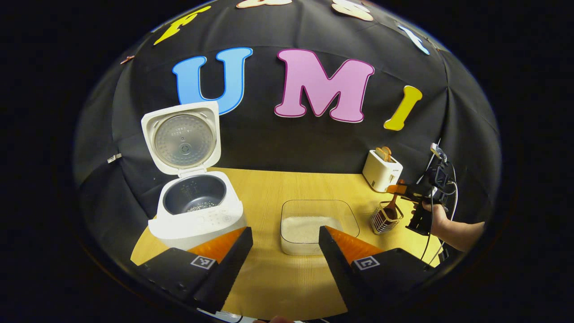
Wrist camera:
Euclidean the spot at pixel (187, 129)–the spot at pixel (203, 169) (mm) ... 171
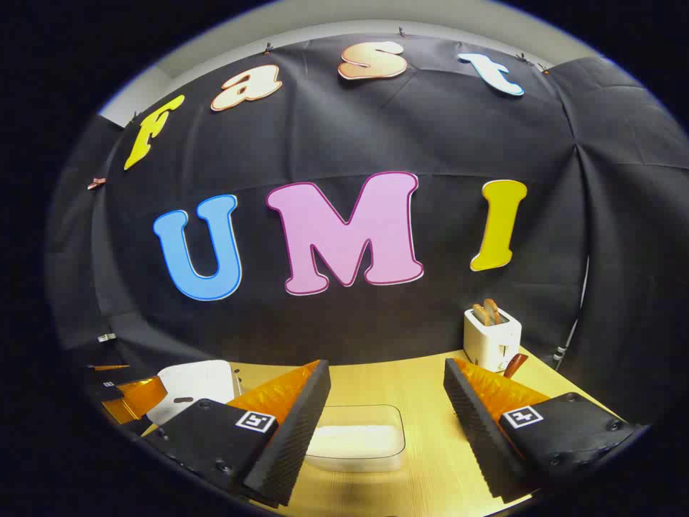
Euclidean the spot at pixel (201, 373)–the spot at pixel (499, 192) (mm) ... 924
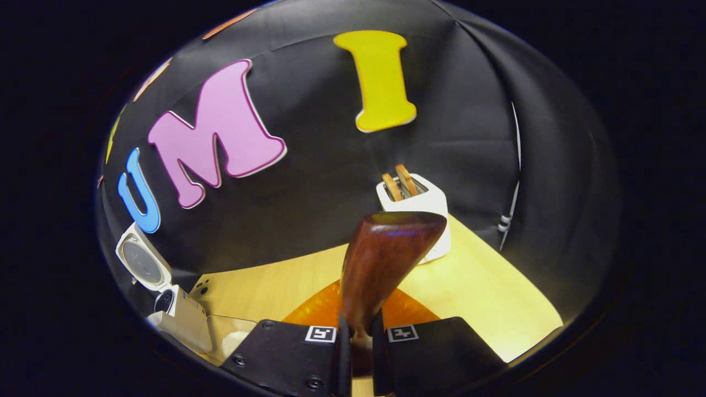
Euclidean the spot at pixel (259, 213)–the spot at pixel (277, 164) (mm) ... 159
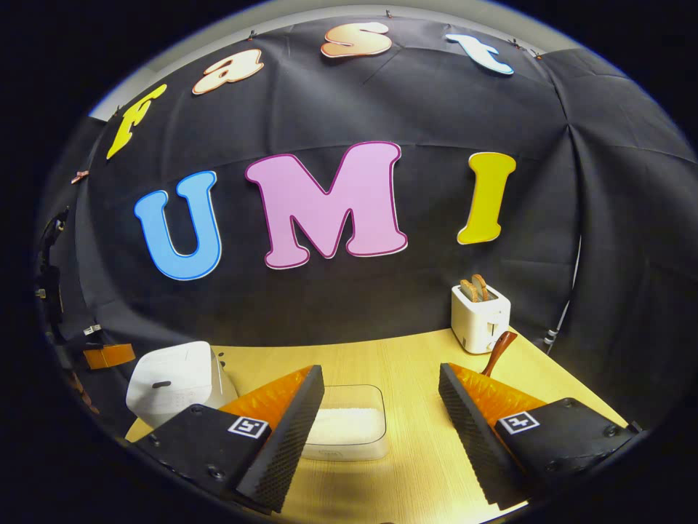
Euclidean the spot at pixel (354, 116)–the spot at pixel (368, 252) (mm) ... 383
